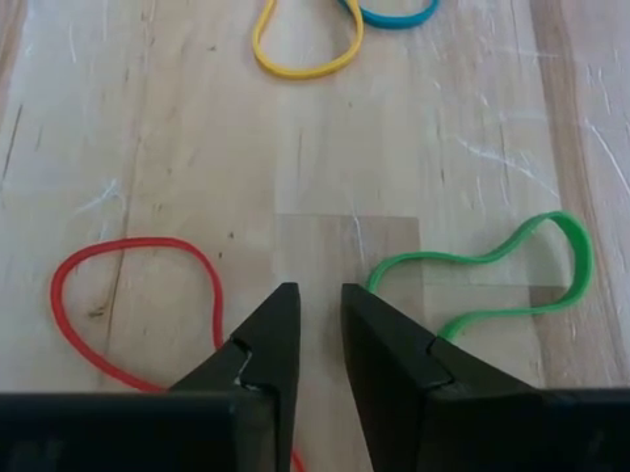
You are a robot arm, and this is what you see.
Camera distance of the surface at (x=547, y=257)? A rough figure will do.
0.13 metres
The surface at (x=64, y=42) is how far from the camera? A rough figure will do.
0.14 metres
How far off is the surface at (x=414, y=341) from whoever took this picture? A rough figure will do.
0.08 metres
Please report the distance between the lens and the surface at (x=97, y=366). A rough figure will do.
0.11 metres
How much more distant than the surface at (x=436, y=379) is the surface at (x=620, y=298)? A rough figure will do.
0.06 metres
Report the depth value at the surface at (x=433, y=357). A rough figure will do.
0.07 metres
